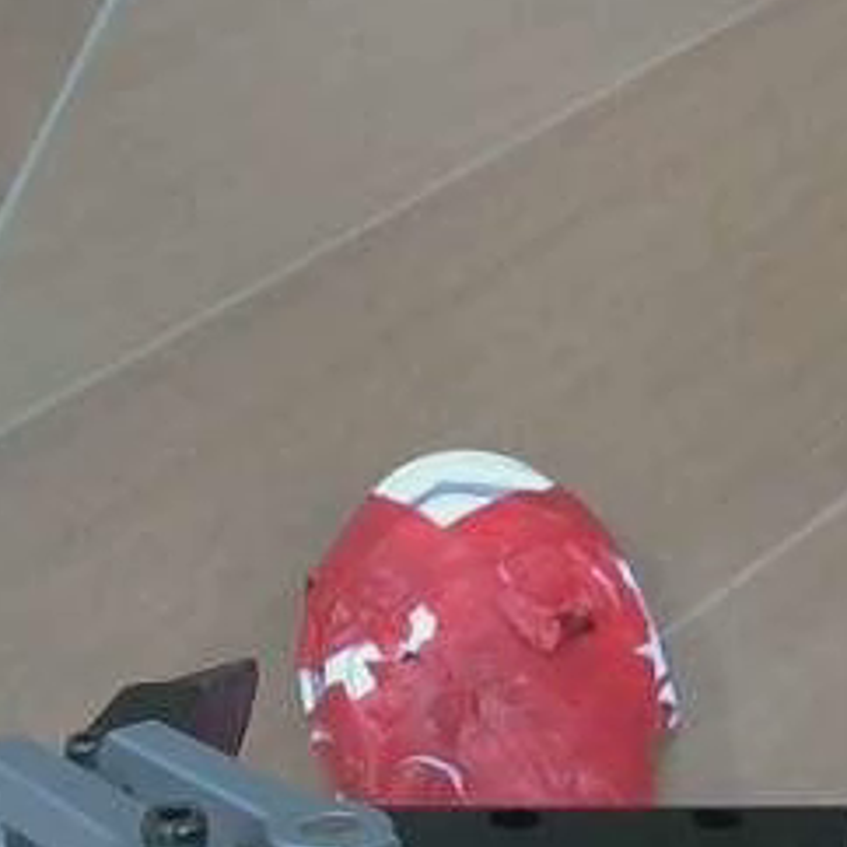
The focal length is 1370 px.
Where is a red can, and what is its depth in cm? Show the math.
Position in the image: (481, 628)
Opposite edges: (299, 630), (659, 630)
Span in the image = 659 - 299 = 360 px
Physical span: about 7.0 cm
Distance = focal length * physical span / span in the image = 1370 * 7.0 / 360 = 26.6 cm
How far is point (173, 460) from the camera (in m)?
0.329
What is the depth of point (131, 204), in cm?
38.2
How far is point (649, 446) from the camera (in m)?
0.324
